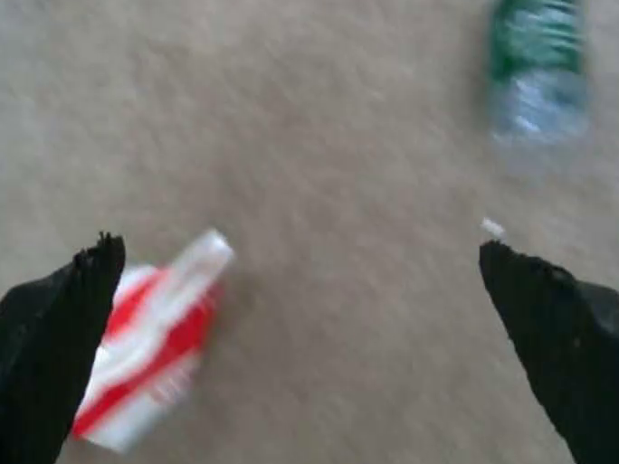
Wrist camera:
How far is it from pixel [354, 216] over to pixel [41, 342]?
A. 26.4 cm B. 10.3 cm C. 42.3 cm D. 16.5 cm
A.
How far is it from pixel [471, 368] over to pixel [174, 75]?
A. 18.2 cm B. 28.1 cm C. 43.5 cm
B.
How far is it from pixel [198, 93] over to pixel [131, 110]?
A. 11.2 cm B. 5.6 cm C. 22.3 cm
B.
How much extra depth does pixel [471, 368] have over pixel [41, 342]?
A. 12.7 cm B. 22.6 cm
B.
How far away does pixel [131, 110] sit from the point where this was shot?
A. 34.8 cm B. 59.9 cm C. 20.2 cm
A.
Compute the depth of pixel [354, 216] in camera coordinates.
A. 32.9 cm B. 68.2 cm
A.
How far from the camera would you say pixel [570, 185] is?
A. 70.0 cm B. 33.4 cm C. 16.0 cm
B.
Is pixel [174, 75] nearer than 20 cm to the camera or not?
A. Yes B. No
B.
